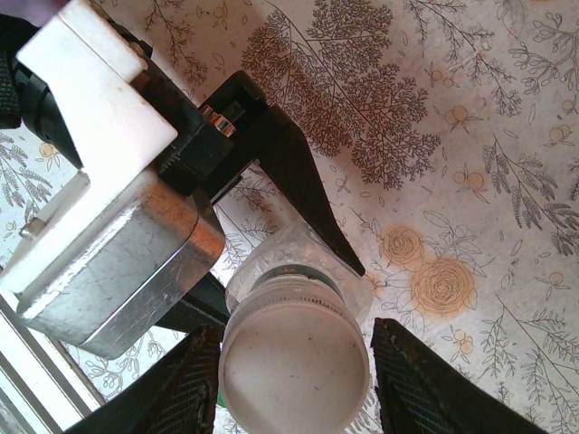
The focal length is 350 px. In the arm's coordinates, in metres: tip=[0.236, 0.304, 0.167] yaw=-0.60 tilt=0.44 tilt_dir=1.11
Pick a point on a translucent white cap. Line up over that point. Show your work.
Translucent white cap: pixel (294, 370)
Where the gripper would land: (298, 338)
Gap right in the picture ≈ 0.000 m
Gap up in the picture ≈ -0.005 m
Picture right, in the arm's axes = (cos(yaw), sin(yaw)) = (cos(-0.60), sin(-0.60)) = (0.825, -0.565)
Picture up, in the arm's axes = (-sin(yaw), cos(yaw)) = (0.565, 0.825)
Move = gap right × picture right + gap up × picture up = 0.000 × (0.825, -0.565) + (-0.005) × (0.565, 0.825) = (-0.003, -0.004) m
Target = tip + move = (0.236, 0.304) + (-0.003, -0.004) = (0.233, 0.300) m
Distance to move = √((-0.003)² + (-0.004)²) = 0.005 m
Lined up already (within 0.02 m)? 0.005 < 0.02, so yes
